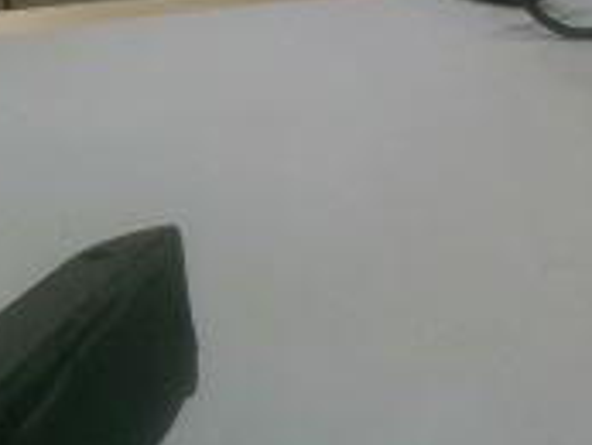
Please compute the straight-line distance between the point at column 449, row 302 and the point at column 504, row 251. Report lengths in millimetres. roughly 37mm
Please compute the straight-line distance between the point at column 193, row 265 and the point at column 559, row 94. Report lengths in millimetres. roughly 225mm
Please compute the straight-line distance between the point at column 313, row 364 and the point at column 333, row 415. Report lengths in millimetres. roughly 20mm
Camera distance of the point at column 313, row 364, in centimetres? The camera is 21.2cm from the point at column 313, row 364.
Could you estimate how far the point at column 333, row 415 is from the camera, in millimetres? It's roughly 196mm from the lens.
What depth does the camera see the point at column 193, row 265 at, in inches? 9.8in or so.
